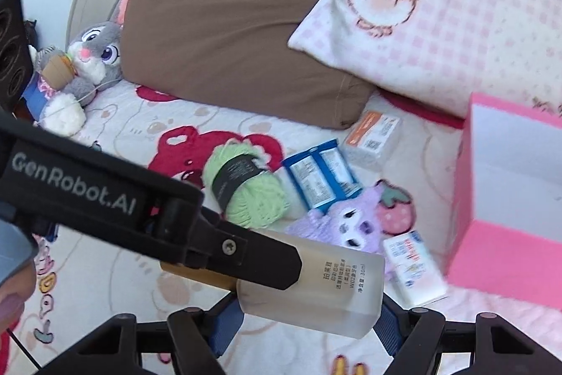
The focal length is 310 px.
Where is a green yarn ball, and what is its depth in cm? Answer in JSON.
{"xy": [258, 203], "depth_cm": 33.7}
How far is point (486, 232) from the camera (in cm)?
21.6
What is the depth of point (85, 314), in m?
0.308
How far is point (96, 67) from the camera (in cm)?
58.6
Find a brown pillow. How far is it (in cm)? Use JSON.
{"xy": [211, 16], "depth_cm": 46.2}
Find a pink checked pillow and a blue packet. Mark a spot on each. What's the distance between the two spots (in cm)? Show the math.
Pink checked pillow: pixel (434, 20), depth ≈ 34.2 cm
Blue packet: pixel (323, 179), depth ≈ 37.5 cm
Difference in the image plane ≈ 28.5 cm
Depth difference = 37.5 - 34.2 = 3.3 cm
Straight-line distance = sqrt(difference in the image plane^2 + depth difference^2) = sqrt(28.5^2 + 3.3^2) = 28.7 cm
